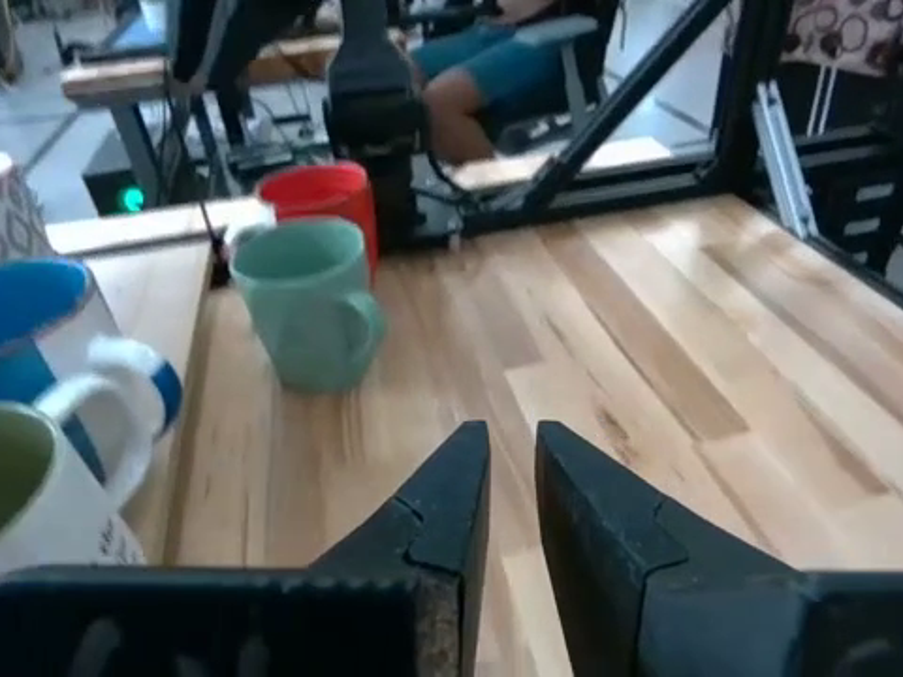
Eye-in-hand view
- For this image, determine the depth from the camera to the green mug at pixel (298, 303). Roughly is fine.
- 38 cm
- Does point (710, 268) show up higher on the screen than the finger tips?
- yes
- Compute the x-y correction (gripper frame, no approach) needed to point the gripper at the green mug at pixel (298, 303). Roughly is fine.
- left by 11 cm, then down by 5 cm
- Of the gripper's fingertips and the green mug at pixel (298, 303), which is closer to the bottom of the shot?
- the gripper's fingertips
